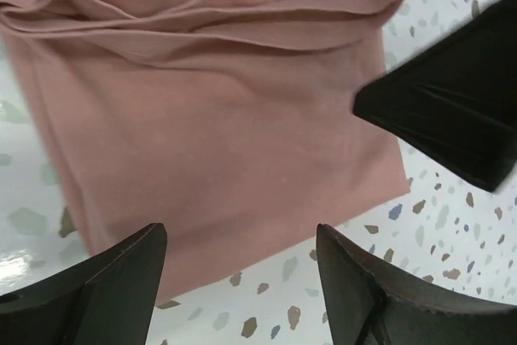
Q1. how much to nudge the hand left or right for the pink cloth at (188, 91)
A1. Left 3.1 cm.

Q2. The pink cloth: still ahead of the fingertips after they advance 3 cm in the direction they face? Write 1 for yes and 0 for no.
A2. 1

